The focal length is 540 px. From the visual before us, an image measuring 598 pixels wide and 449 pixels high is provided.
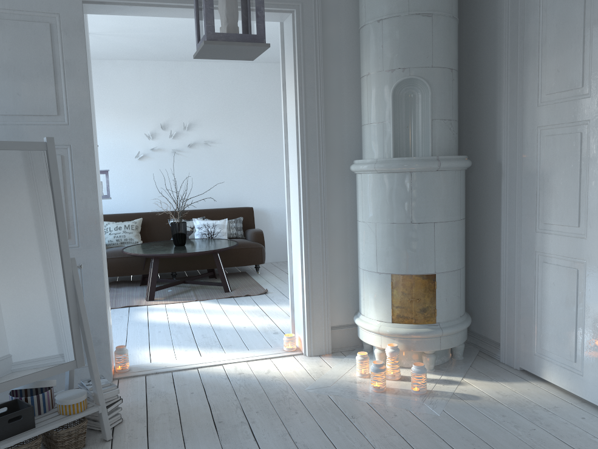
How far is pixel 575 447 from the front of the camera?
2.42 meters

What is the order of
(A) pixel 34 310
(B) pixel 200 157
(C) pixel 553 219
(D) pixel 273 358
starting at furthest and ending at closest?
1. (B) pixel 200 157
2. (D) pixel 273 358
3. (C) pixel 553 219
4. (A) pixel 34 310

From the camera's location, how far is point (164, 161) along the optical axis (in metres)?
7.25

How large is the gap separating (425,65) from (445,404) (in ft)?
6.42

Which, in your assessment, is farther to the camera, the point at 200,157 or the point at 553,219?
the point at 200,157

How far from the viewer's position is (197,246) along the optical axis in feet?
19.8

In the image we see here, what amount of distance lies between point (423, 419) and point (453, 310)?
2.84 feet

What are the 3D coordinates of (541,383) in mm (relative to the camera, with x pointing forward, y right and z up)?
(3151, 1422, -930)

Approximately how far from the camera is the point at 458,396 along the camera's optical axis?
3004 mm

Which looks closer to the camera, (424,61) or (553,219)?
(553,219)

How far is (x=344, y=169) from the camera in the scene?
3763 millimetres

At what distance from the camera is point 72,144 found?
3152mm

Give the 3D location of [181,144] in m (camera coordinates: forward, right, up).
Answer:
(7.30, -1.59, 1.08)

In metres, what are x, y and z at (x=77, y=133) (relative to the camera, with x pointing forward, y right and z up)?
(3.16, -1.30, 0.53)

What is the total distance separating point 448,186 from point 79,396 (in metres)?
2.35

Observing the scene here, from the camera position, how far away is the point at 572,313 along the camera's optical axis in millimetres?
2919

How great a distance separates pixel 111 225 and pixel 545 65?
5342 mm

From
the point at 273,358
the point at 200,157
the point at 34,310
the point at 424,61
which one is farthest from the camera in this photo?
the point at 200,157

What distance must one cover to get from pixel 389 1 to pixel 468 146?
1177 mm

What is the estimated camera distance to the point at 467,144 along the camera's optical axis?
3.85m

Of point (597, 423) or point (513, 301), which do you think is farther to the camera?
point (513, 301)

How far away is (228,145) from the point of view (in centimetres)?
748

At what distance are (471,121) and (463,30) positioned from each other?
64 cm
